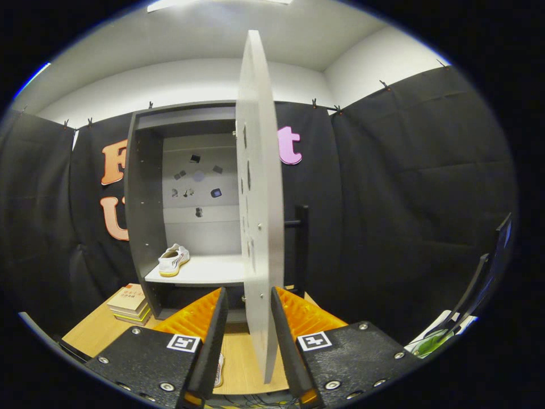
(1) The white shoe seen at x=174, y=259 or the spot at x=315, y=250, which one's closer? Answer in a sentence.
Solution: Of the white shoe seen at x=174, y=259 and the spot at x=315, y=250, the one nearer the lens is the white shoe seen at x=174, y=259.
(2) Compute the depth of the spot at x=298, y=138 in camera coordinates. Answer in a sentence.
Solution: The distance from the camera to the spot at x=298, y=138 is 106.6 cm.
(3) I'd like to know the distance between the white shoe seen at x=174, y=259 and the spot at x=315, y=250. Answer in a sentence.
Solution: Measured point to point, the white shoe seen at x=174, y=259 and the spot at x=315, y=250 are 82.2 cm apart.
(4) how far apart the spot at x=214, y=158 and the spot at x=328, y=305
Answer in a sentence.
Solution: The distance from the spot at x=214, y=158 to the spot at x=328, y=305 is 130.6 cm.
